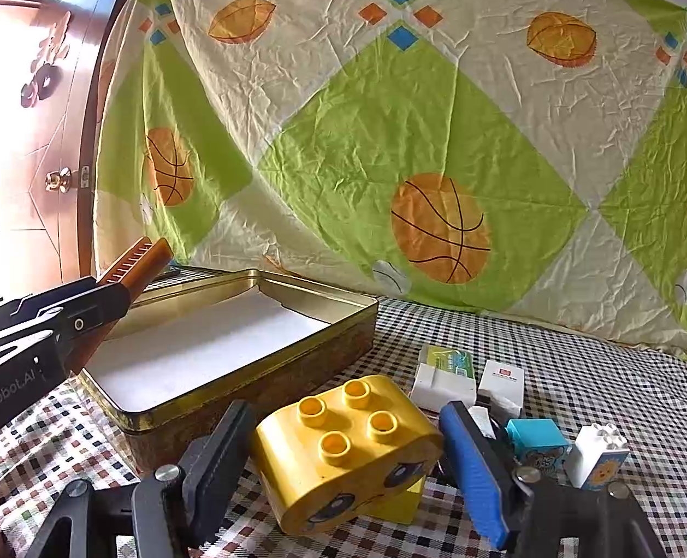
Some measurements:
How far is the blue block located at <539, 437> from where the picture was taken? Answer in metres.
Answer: about 0.174 metres
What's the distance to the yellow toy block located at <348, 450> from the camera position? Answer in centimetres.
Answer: about 8.1 centimetres
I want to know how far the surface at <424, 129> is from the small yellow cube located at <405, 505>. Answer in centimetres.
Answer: about 47.0 centimetres
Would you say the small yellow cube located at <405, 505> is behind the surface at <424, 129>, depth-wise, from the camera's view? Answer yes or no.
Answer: no
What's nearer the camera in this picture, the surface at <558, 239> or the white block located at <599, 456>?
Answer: the white block located at <599, 456>
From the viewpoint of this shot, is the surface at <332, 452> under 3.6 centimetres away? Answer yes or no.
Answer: no
